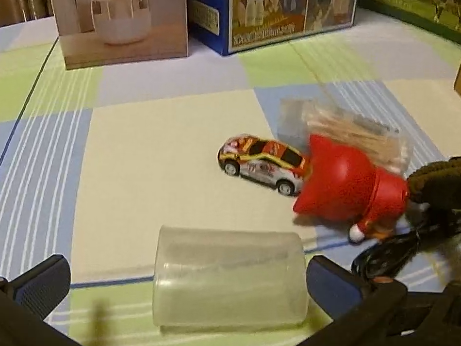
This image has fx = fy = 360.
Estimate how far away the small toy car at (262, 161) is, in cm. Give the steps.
True size ≈ 2.9 cm
Opposite edges: (256, 180), (270, 139)
Size in the image = √((270 - 256)² + (180 - 139)²) = 43 px
Distance from the camera = focal length × true size / size in the image = 360 × 2.9 / 43 = 24.3 cm
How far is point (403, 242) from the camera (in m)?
0.18
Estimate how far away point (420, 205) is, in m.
0.21
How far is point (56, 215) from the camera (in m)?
0.23
